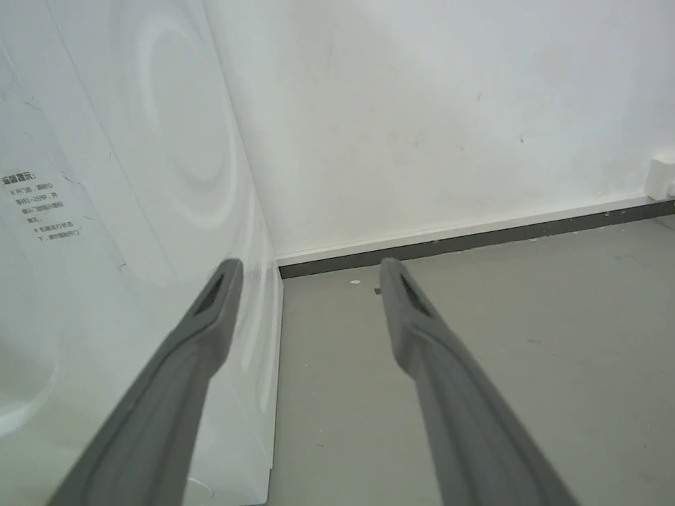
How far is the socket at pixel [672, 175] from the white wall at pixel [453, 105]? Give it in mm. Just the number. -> 514
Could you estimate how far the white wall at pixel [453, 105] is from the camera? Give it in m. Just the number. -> 0.687
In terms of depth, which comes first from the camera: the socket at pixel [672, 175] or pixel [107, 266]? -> pixel [107, 266]
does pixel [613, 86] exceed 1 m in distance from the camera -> No
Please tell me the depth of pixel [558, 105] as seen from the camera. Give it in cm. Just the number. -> 71.1
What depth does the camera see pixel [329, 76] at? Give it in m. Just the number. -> 0.636
